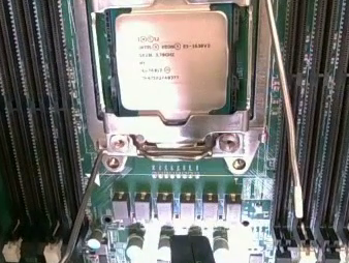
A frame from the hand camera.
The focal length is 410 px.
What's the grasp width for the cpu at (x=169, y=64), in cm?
4 cm

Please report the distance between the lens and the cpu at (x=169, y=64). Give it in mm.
159 mm

